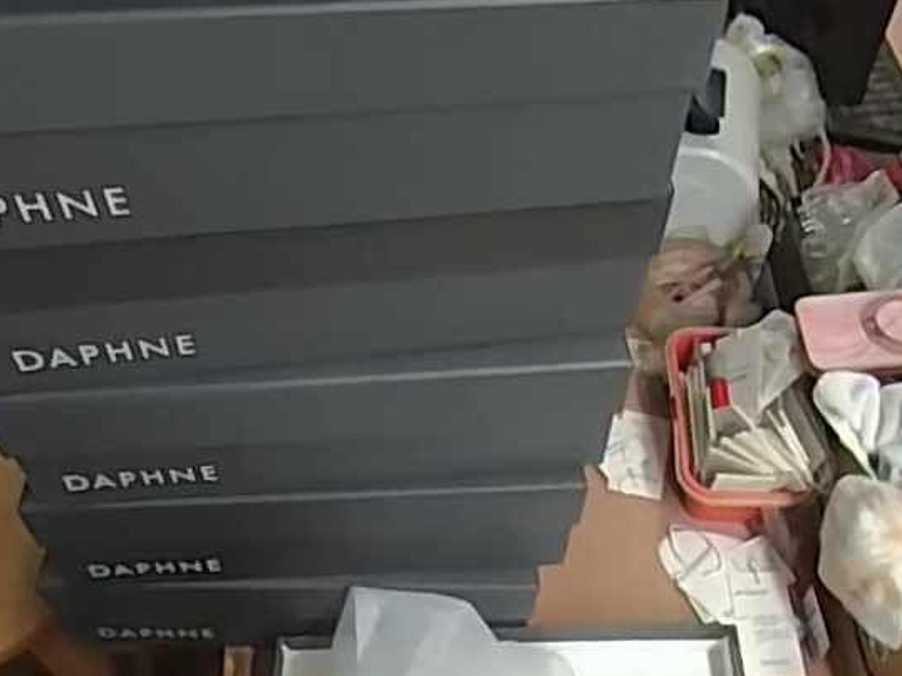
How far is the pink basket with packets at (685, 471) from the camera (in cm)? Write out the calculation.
Opposite edges: (670, 334), (754, 518)
True size ~ 15.6 cm
Size in pixels = sqrt((754 - 670)**2 + (518 - 334)**2) = 202 px
Focal length ~ 980 px
Depth = focal length * true size / size in pixels = 980 * 15.6 / 202 = 75.7 cm
